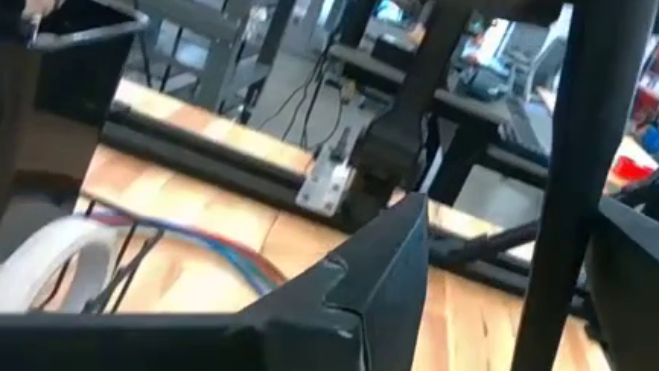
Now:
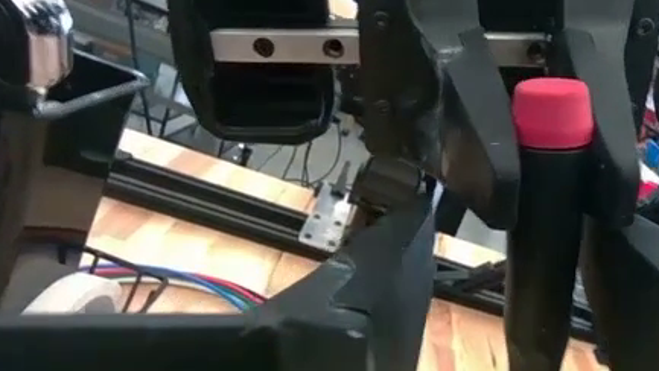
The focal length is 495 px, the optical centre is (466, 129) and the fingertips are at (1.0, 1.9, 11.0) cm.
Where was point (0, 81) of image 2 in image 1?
out of view
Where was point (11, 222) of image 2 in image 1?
[4, 161]
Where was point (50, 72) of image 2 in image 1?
out of view
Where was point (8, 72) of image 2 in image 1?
out of view
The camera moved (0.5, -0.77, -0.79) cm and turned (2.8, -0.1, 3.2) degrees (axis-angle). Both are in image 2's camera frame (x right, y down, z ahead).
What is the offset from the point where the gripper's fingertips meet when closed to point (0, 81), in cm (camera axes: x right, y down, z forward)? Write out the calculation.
Same point in image 1: out of view, so can't triangulate
Depth by eye: about 19.4 cm
Right of the camera: about -18.5 cm
Down from the camera: about -1.9 cm
Offset = (right, down, depth) - fingertips = (-18.5, -1.9, 19.4) - (1.0, 1.9, 11.0) = (-19.5, -3.8, 8.4) cm
Between the fingers? no
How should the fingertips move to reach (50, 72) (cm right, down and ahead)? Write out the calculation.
Same point in image 1: out of view, so can't triangulate
Depth by eye: about 19.1 cm
Right of the camera: about -16.3 cm
Down from the camera: about -2.3 cm
Offset = (right, down, depth) - fingertips = (-16.3, -2.3, 19.1) - (1.0, 1.9, 11.0) = (-17.3, -4.2, 8.1) cm
Between the fingers? no
